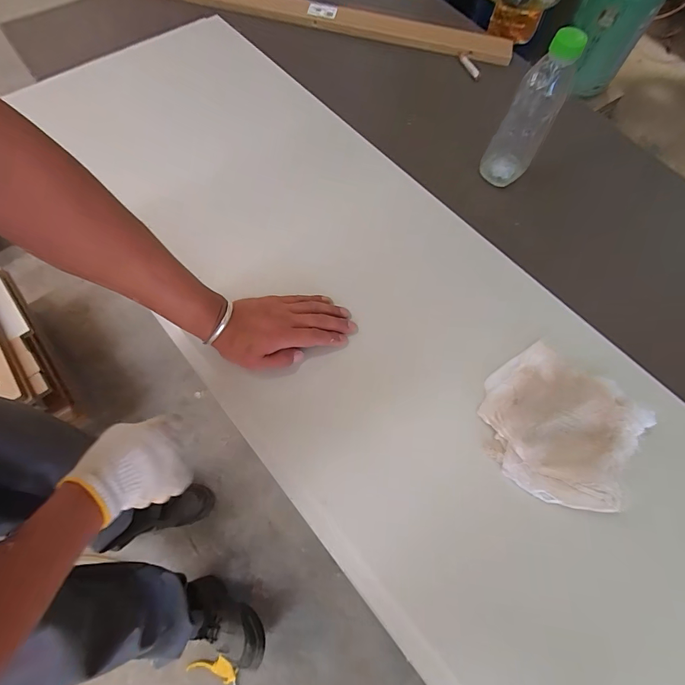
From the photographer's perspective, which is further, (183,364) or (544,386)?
(183,364)

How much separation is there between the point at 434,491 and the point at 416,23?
0.928 meters

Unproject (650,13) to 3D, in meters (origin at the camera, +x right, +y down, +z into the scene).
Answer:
(1.087, -1.163, 1.337)

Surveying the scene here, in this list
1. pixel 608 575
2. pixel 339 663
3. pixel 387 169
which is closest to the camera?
pixel 608 575

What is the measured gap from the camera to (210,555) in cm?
96.6

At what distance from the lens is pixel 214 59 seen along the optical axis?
73.8 cm

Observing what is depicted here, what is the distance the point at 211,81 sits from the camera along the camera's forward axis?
2.436ft

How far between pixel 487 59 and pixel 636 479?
0.853 meters

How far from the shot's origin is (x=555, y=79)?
517 millimetres

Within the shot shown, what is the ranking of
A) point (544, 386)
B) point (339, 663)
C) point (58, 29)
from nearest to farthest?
point (544, 386), point (58, 29), point (339, 663)

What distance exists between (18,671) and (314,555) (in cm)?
60.6

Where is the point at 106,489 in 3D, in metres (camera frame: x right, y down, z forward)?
(-0.249, 0.155, 0.399)

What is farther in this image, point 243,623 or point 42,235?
point 243,623

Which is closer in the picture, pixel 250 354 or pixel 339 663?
pixel 250 354

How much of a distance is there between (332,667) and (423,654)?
2.296 ft

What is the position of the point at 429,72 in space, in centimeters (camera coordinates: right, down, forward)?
(18.7, -58.3, 81.8)

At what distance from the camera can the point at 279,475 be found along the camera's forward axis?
0.436m

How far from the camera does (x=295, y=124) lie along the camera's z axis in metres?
0.697

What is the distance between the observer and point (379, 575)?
39.5 cm

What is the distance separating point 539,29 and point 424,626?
167.6 centimetres

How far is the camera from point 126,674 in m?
0.867

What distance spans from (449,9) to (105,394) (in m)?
1.327

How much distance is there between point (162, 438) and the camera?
455 mm
